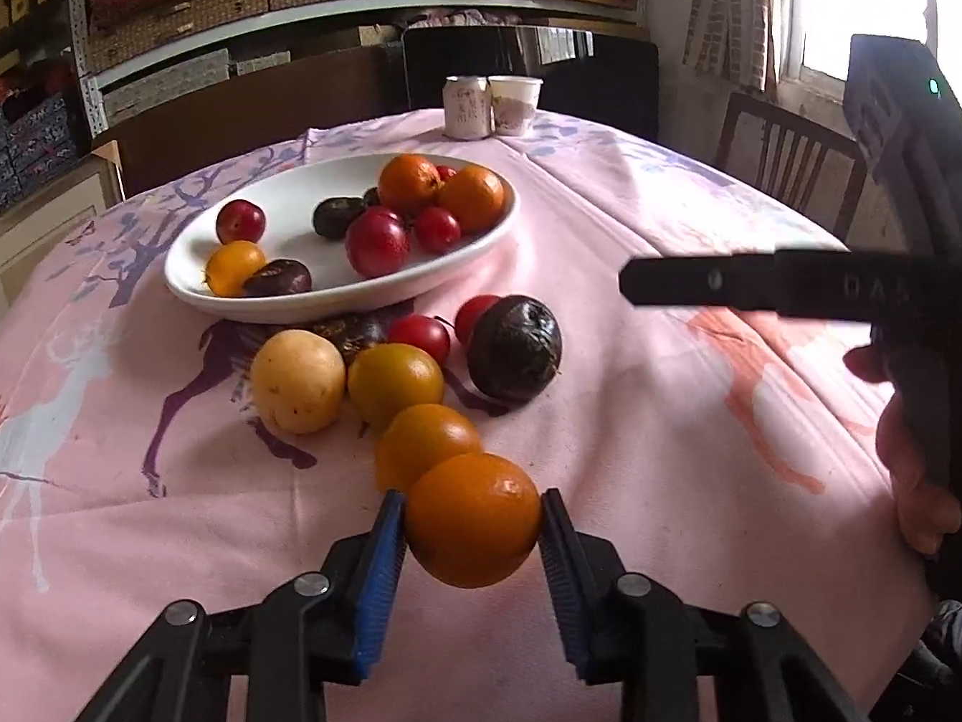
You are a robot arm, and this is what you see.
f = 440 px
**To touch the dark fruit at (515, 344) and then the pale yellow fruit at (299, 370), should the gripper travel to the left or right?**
left

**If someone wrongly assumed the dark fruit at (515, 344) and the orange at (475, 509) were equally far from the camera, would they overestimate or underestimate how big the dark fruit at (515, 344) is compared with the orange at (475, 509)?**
underestimate

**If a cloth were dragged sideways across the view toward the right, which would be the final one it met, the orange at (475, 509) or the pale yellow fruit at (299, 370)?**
the orange

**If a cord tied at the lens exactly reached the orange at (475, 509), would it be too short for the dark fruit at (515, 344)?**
yes

